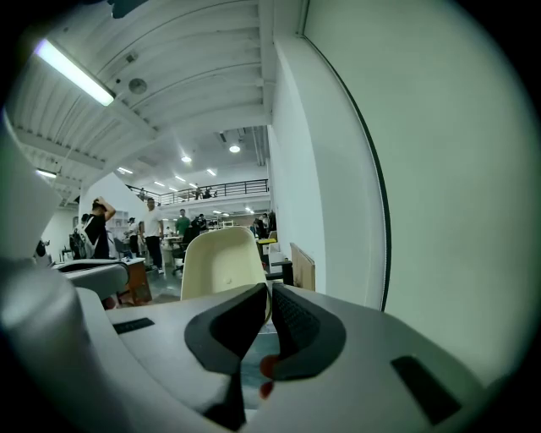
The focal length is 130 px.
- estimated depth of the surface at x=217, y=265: 14.2 cm
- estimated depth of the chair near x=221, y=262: 14.3 cm
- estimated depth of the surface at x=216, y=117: 165.3 cm
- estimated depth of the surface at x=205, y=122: 164.8 cm
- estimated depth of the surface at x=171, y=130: 159.0 cm
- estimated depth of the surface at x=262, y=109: 170.6 cm
